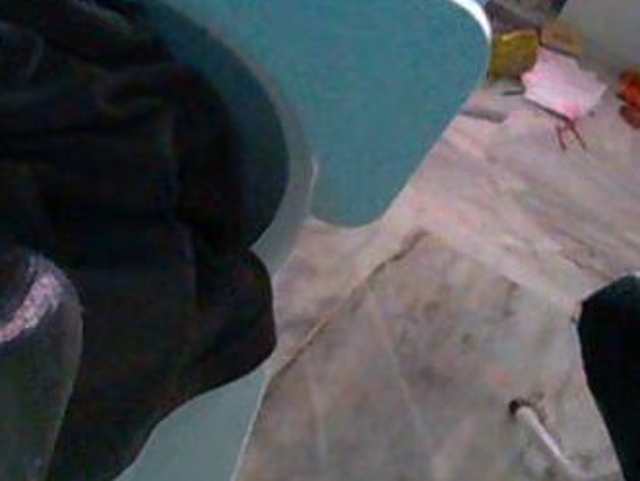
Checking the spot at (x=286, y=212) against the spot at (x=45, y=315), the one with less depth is the spot at (x=45, y=315).
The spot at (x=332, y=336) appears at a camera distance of 111.8 centimeters.
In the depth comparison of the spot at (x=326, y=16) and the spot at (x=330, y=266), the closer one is the spot at (x=326, y=16).
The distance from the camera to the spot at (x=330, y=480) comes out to 95.5 centimeters.
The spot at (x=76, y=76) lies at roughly 28.9 centimeters from the camera.
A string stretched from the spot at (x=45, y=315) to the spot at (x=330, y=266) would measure 113.4 centimeters.
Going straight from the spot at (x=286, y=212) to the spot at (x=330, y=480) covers 67.2 centimeters.
